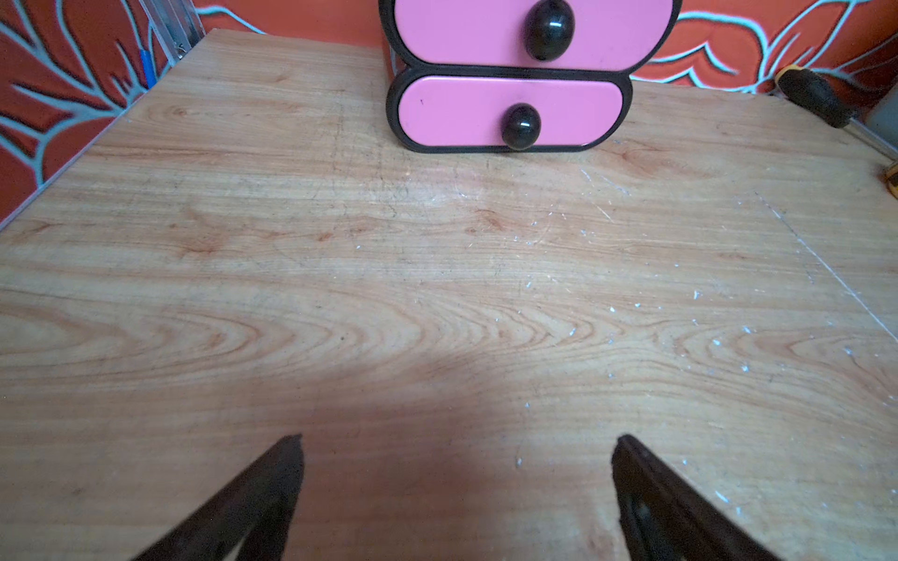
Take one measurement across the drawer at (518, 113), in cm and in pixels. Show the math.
Real size ≈ 19.3 cm
Endpoints: (387, 110), (623, 116)
Size in pixels = √((623 − 387)² + (116 − 110)²) = 236 px
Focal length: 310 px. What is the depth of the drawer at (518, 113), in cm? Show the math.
Depth = focal length × real size / size in pixels = 310 × 19.3 / 236 = 25.4 cm
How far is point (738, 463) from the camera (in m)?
0.152
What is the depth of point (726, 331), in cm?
19.5
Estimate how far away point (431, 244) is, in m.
0.208
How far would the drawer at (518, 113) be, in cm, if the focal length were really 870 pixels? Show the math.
Depth = focal length × real size / size in pixels = 870 × 19.3 / 236 = 71.1 cm
